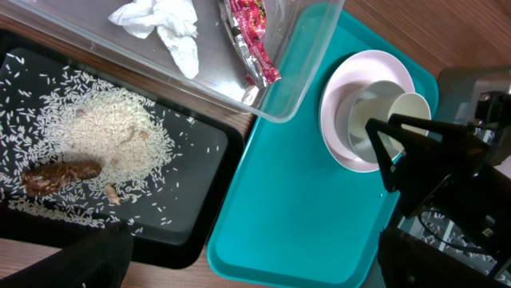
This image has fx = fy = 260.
the tissue @ <169, 15> observed depth	10.0 inches
the plate @ <371, 66> observed depth	15.7 inches
L/R of the plate @ <371, 66> w.r.t. gripper	right
fingertip aim correction toward the tissue @ <169, 15>	left by 3.4 inches, up by 2.9 inches
wrist frame vert delta from the gripper's centerline to the plate @ <371, 66>	up by 0.2 inches
